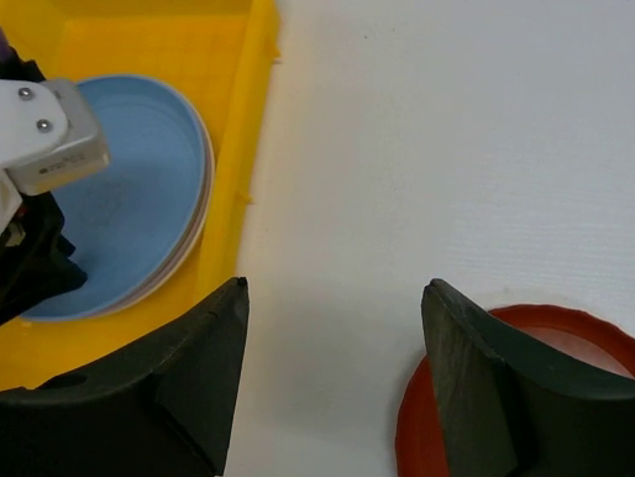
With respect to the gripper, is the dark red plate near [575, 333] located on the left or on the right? Hmm, right.
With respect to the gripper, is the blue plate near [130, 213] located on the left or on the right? Hmm, left.
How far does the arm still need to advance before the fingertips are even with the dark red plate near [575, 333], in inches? The dark red plate near [575, 333] is 2.5 inches ahead.
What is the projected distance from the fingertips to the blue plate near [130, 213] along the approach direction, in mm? Roughly 163 millimetres.
